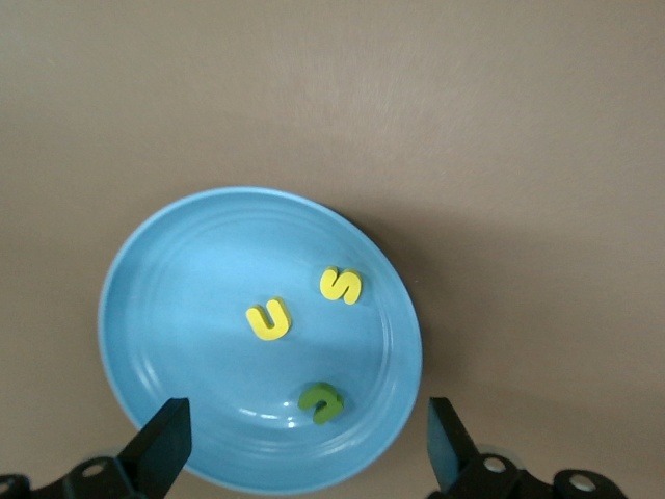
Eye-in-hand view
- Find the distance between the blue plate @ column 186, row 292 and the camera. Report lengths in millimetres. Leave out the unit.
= 253
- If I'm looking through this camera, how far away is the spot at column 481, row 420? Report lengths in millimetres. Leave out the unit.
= 257
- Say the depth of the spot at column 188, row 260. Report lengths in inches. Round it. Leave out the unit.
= 10
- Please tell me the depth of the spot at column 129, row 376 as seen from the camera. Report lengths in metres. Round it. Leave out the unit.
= 0.26
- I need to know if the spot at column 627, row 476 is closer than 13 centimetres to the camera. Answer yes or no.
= No.
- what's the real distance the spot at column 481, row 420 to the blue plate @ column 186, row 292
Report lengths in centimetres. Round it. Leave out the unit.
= 21
